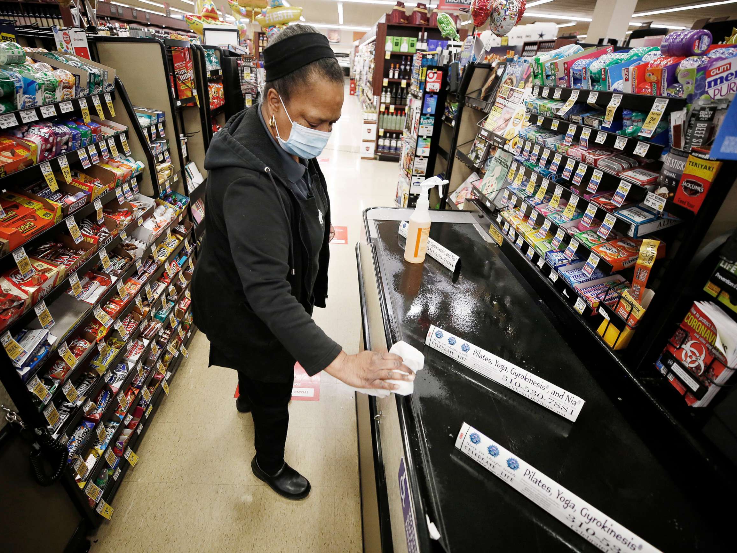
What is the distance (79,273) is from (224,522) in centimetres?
141

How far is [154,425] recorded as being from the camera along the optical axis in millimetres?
2277

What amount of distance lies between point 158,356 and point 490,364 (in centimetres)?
217

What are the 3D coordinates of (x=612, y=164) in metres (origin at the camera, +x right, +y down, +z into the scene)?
(0.87, -0.40, 1.36)

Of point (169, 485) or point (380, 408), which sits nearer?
point (380, 408)

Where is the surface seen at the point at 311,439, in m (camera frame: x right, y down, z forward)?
(-0.36, 1.01, 2.28)

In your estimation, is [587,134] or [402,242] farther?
[402,242]

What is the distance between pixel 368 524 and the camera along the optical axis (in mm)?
1652

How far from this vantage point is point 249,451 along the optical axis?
7.13 ft

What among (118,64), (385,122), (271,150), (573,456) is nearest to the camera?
(573,456)

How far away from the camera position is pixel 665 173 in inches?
43.6

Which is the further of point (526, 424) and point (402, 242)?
point (402, 242)

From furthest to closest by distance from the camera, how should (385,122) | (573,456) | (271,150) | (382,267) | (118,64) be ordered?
1. (385,122)
2. (118,64)
3. (382,267)
4. (271,150)
5. (573,456)

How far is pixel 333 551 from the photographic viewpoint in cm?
176

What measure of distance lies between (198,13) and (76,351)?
22.0 feet

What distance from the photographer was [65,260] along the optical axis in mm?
1582

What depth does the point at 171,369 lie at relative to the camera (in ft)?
8.37

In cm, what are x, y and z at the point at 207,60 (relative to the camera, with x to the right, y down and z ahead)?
(-135, -181, 302)

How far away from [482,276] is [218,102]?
3.08 meters

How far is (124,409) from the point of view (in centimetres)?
199

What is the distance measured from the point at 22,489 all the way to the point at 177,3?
26.9m

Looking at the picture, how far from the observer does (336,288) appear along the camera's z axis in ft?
12.5

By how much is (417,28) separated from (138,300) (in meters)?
8.23
